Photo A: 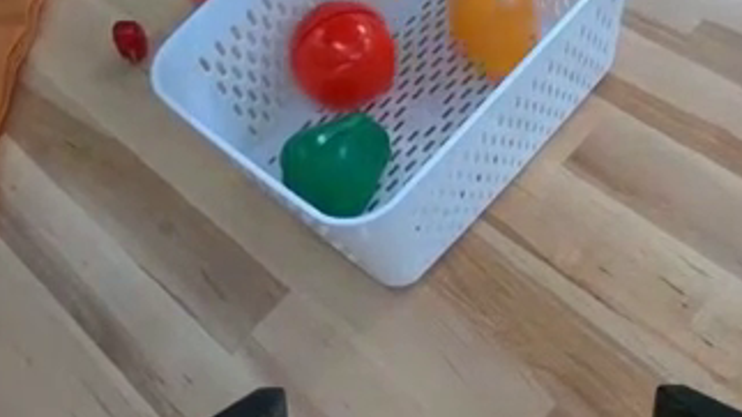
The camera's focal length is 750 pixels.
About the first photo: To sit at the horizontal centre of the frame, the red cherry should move right.
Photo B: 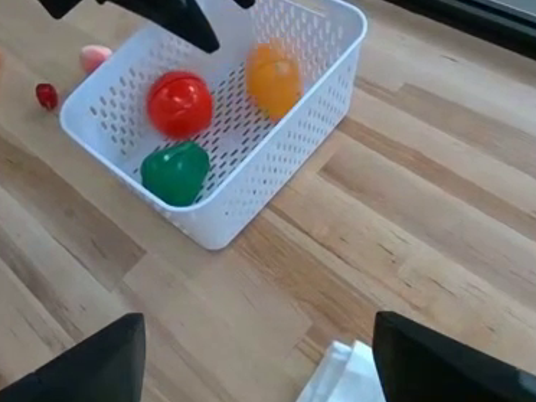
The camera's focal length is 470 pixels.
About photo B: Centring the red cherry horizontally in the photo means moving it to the right.
